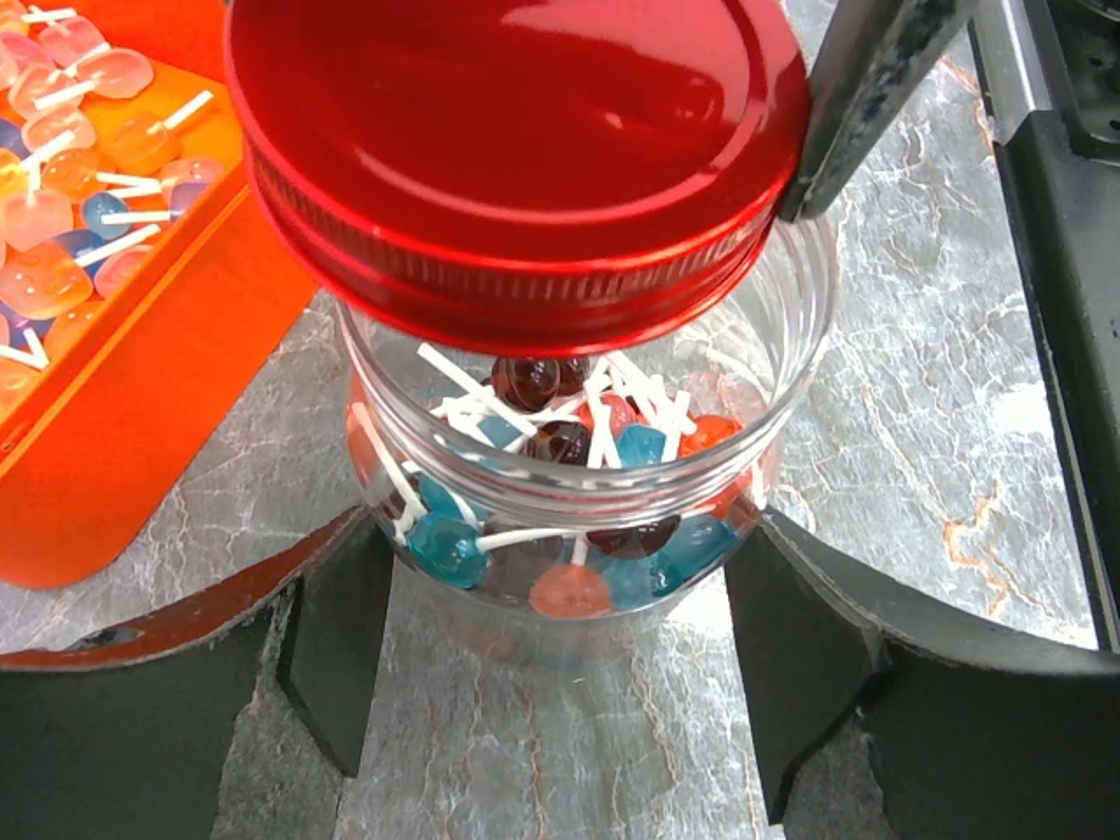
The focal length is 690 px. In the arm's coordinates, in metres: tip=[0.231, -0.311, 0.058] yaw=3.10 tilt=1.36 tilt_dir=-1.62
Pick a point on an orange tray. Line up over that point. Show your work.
Orange tray: at (118, 415)
Where the gripper would land: (562, 508)
Error right in the image ~ -0.109 m
Error up in the image ~ 0.025 m
Image right, in the arm's axes = (cos(yaw), sin(yaw)) = (cos(3.10), sin(3.10)) = (-0.999, 0.042)
Image up, in the arm's axes = (-sin(yaw), cos(yaw)) = (-0.042, -0.999)
Move = error right * image right + error up * image up = -0.109 * (-0.999, 0.042) + 0.025 * (-0.042, -0.999) = (0.108, -0.030) m
Target = tip + move = (0.231, -0.311) + (0.108, -0.030) = (0.339, -0.341) m
Distance to move = sqrt(0.108**2 + (-0.030)**2) = 0.112 m
Lined up before moving (within 0.02 m)? 0.112 >= 0.02, so no
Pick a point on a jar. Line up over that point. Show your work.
Jar: at (636, 534)
Where the gripper would land: (562, 508)
Error right in the image ~ 0.012 m
Error up in the image ~ -0.017 m
Image right, in the arm's axes = (cos(yaw), sin(yaw)) = (cos(3.10), sin(3.10)) = (-0.999, 0.042)
Image up, in the arm's axes = (-sin(yaw), cos(yaw)) = (-0.042, -0.999)
Move = error right * image right + error up * image up = 0.012 * (-0.999, 0.042) + (-0.017) * (-0.042, -0.999) = (-0.011, 0.017) m
Target = tip + move = (0.231, -0.311) + (-0.011, 0.017) = (0.220, -0.294) m
Distance to move = sqrt((-0.011)**2 + 0.017**2) = 0.02025 m
Lined up before moving (within 0.02 m)? 0.02025 >= 0.02, so no
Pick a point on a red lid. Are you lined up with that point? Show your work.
Red lid: at (511, 175)
Where the gripper would land: (562, 508)
Error right in the image ~ -0.006 m
Error up in the image ~ -0.003 m
Image right, in the arm's axes = (cos(yaw), sin(yaw)) = (cos(3.10), sin(3.10)) = (-0.999, 0.042)
Image up, in the arm's axes = (-sin(yaw), cos(yaw)) = (-0.042, -0.999)
Move = error right * image right + error up * image up = -0.006 * (-0.999, 0.042) + (-0.003) * (-0.042, -0.999) = (0.006, 0.003) m
Target = tip + move = (0.231, -0.311) + (0.006, 0.003) = (0.237, -0.308) m
Distance to move = sqrt(0.006**2 + 0.003**2) = 0.007 m
Lined up (within 0.02 m)? 0.007 < 0.02, so yes
